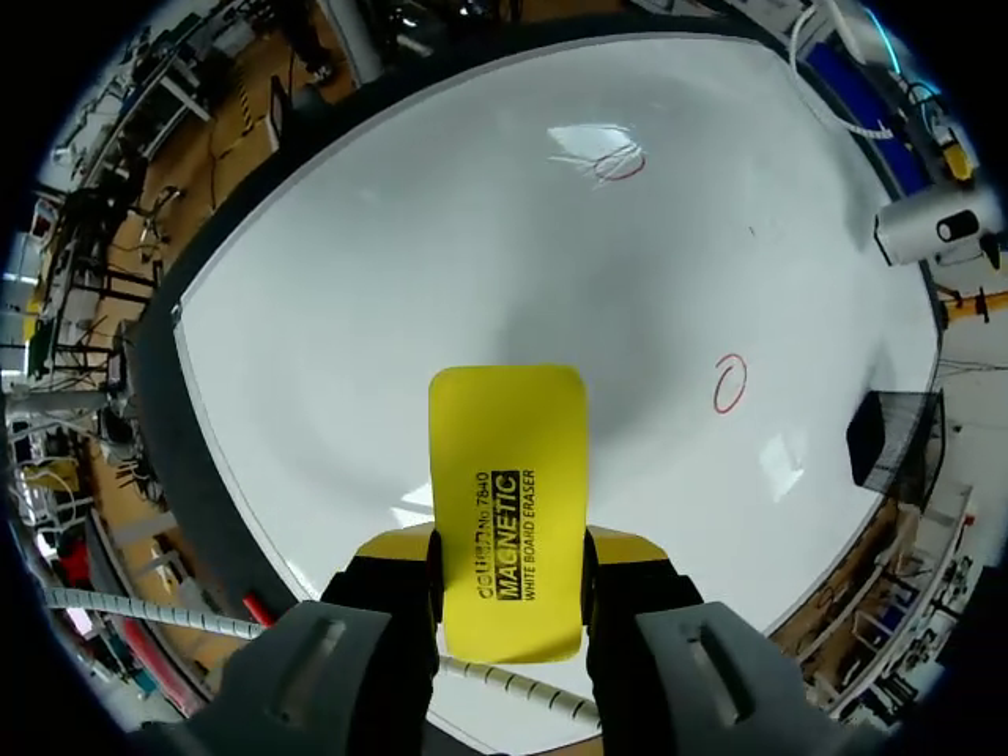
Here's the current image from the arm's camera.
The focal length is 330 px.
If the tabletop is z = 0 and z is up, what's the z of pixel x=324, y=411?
0.0 cm
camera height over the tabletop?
18.4 cm
